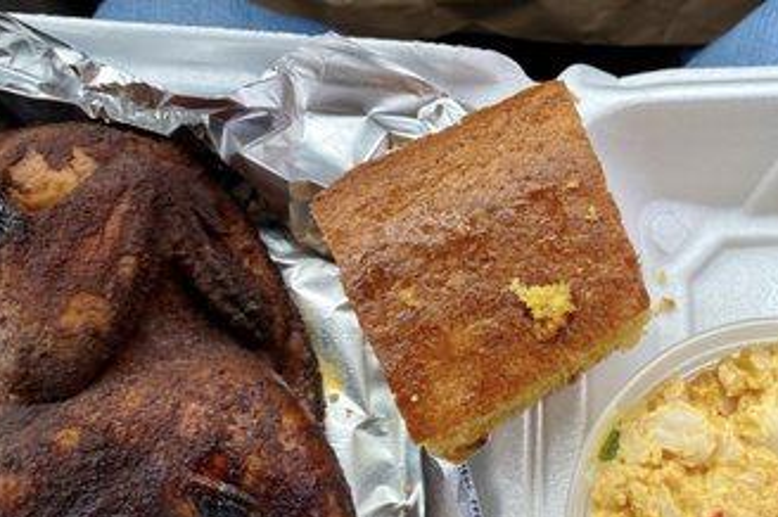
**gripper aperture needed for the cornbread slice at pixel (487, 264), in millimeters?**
Something like 84 mm.

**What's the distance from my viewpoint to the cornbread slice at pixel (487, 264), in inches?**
It's 18.3 in away.

